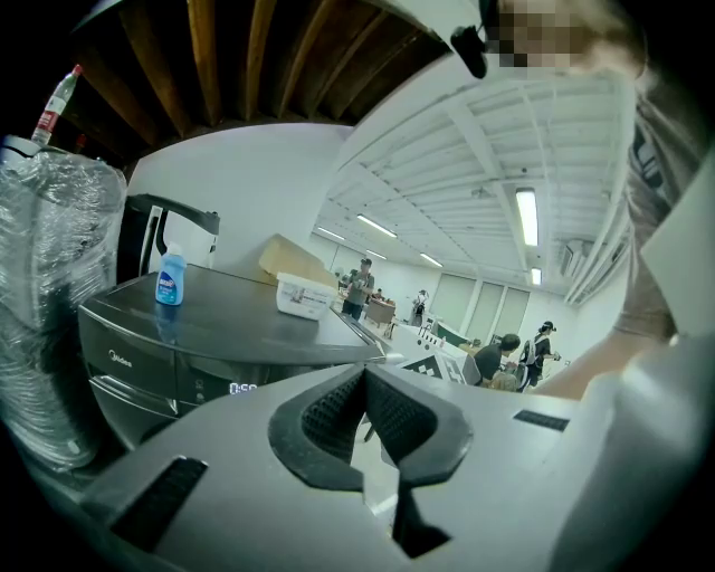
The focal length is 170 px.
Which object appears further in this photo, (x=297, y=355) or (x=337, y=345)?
(x=337, y=345)

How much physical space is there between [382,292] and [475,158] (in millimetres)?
4752

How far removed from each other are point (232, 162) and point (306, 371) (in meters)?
1.667

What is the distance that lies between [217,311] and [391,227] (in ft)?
14.441

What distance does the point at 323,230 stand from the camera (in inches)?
211.93

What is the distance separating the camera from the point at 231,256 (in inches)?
49.08

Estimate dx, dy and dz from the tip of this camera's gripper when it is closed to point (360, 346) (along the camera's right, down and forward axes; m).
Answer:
(-0.009, 0.092, 0.265)

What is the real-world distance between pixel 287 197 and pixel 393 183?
5.983 ft

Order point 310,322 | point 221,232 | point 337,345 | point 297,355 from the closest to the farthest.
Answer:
point 297,355 < point 337,345 < point 310,322 < point 221,232

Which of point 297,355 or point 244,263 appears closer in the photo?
point 297,355

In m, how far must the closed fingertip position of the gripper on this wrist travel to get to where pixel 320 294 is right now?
0.344

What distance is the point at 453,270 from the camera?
487.3 cm

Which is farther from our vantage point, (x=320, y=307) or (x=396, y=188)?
(x=396, y=188)

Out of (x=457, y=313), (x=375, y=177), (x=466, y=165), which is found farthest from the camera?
(x=457, y=313)

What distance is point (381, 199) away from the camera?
3.076 meters

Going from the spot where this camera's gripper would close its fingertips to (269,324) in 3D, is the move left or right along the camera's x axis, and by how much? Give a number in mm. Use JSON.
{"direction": "left", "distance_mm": 200}

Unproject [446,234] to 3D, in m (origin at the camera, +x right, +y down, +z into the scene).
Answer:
(1.970, -1.152, 3.555)

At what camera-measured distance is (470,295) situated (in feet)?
14.921

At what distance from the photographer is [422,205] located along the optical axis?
2.814 m

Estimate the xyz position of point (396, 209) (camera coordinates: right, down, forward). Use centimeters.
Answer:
(73.5, -155.0, 329.2)

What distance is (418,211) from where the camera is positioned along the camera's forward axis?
9.936 ft

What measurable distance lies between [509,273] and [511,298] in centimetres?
94.4

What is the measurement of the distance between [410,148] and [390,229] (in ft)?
9.046

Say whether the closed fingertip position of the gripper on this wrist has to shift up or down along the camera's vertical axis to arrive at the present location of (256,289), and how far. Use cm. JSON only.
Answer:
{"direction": "up", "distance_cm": 3.3}

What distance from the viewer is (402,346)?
3442mm

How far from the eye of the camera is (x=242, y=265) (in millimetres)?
1330

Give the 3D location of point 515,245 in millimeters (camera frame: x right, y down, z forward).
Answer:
(2895, -727, 2455)
